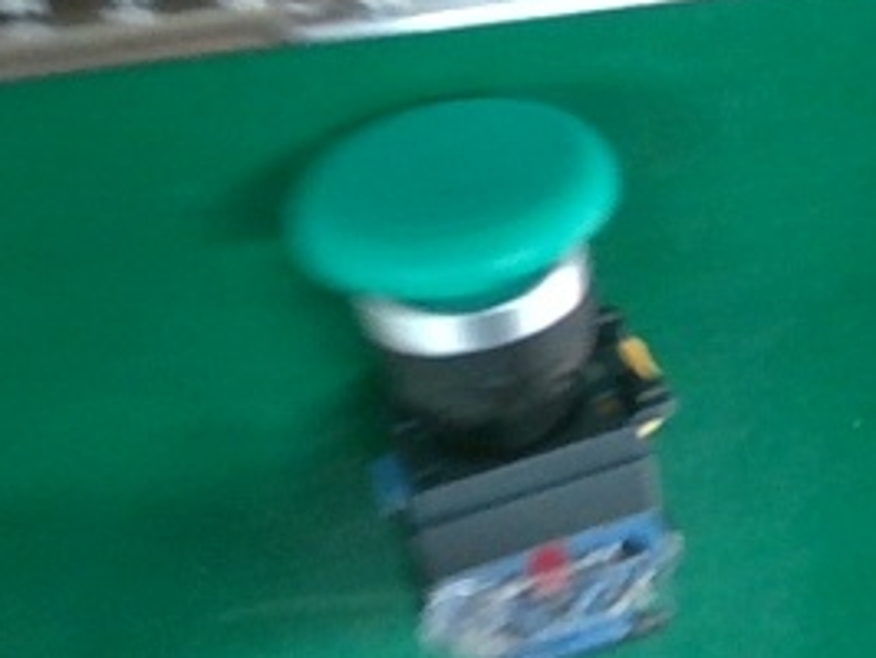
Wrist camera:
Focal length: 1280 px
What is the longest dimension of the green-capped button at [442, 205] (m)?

~0.042 m

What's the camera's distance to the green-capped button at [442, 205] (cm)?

~16.0 cm

